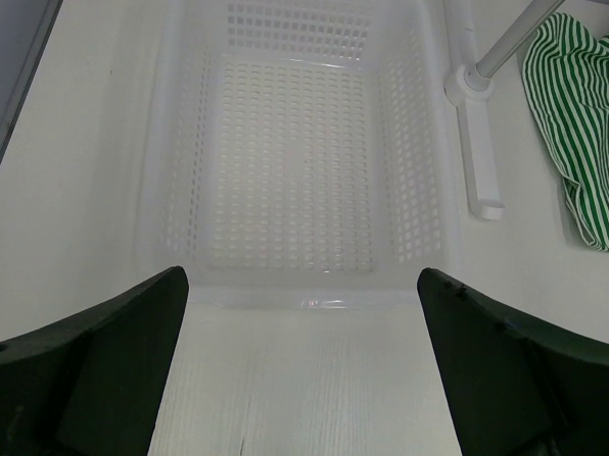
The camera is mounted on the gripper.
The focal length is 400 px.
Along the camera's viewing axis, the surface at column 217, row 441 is 14 inches out.
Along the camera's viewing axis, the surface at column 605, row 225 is 19 inches out.
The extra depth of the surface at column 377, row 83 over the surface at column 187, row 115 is 4 inches.
